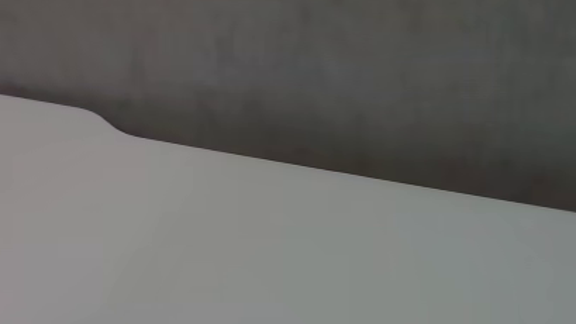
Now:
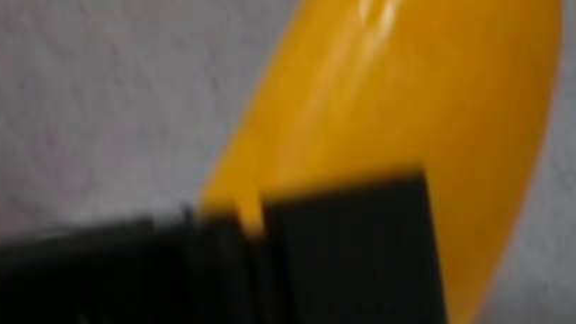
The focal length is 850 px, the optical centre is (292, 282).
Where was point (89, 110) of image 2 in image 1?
out of view
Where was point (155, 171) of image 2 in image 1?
out of view
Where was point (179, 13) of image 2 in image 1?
out of view
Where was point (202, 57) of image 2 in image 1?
out of view
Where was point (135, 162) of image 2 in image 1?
out of view
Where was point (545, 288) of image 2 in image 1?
[214, 93]
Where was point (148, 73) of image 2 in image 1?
out of view
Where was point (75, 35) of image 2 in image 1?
out of view
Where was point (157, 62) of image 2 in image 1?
out of view
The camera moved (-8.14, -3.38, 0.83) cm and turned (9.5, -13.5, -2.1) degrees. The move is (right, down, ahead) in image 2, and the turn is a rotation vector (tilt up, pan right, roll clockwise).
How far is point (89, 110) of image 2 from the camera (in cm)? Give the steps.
Match in image 1: out of view, so can't triangulate
Estimated depth ≈ 75.1 cm
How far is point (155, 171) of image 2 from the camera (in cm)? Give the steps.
Match in image 1: out of view, so can't triangulate
Estimated depth ≈ 74.3 cm
